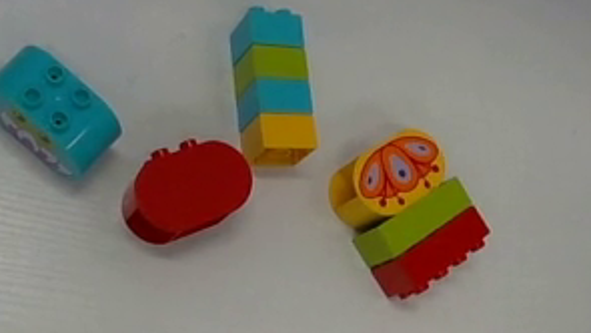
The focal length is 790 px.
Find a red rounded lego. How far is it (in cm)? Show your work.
Position in the image: (187, 189)
Endpoints: (173, 151), (199, 229)
Size in the image = sqrt((199 - 173)^2 + (229 - 151)^2) = 82 px
True size: about 4.1 cm
Distance = focal length * true size / size in the image = 790 * 4.1 / 82 = 39.5 cm
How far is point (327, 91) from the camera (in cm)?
46.2
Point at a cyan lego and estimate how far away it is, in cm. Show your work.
Position in the image: (35, 95)
Endpoints: (4, 69), (99, 155)
Size in the image = sqrt((99 - 4)^2 + (155 - 69)^2) = 128 px
True size: about 5.8 cm
Distance = focal length * true size / size in the image = 790 * 5.8 / 128 = 35.8 cm
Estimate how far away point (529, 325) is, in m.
0.481
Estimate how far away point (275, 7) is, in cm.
46.1
